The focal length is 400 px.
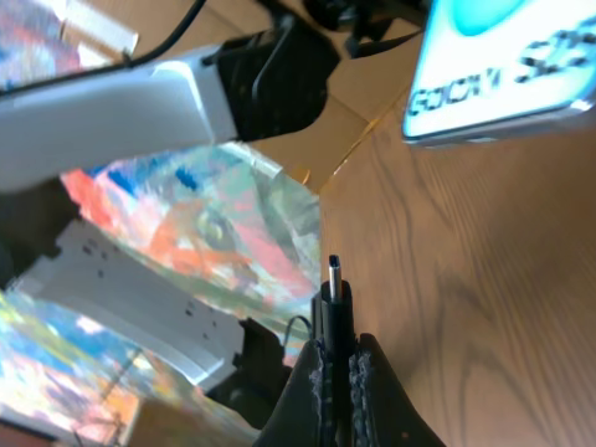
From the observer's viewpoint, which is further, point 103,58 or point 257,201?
point 257,201

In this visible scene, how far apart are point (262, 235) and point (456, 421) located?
30.26 inches

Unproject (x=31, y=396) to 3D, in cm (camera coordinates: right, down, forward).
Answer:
(-98.9, 64.6, 157.3)

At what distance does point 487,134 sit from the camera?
0.088 m

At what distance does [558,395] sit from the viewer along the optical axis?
0.903 feet

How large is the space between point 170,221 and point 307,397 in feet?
3.387

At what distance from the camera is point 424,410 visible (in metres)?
0.376

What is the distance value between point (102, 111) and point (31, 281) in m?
0.151

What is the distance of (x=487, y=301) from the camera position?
0.373m

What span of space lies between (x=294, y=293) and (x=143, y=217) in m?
0.457

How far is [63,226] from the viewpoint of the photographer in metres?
0.342

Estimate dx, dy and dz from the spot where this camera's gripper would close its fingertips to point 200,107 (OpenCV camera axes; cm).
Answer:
(-6.6, -10.6, 15.7)

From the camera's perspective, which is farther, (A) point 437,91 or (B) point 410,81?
(B) point 410,81

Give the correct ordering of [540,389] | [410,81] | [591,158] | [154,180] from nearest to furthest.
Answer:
[540,389]
[591,158]
[410,81]
[154,180]

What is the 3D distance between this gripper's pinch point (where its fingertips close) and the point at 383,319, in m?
0.427

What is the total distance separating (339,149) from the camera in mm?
896

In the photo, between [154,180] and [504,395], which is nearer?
[504,395]

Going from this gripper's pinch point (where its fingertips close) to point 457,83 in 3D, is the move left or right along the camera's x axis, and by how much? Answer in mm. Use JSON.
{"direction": "right", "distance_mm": 34}

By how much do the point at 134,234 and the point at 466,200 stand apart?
87.2 centimetres

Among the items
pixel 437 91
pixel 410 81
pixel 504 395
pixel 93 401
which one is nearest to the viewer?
pixel 437 91

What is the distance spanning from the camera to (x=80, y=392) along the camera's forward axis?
1548mm

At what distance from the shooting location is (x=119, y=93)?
0.250 meters

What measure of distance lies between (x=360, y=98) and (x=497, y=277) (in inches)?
21.80

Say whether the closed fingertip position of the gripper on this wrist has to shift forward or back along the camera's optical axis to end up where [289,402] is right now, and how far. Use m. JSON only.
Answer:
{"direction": "back", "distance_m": 0.026}

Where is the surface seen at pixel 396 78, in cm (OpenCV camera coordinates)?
(20.1, -29.3, 79.8)

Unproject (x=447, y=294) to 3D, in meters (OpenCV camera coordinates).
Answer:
(0.161, 0.077, 0.422)

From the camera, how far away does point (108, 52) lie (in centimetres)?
79.3
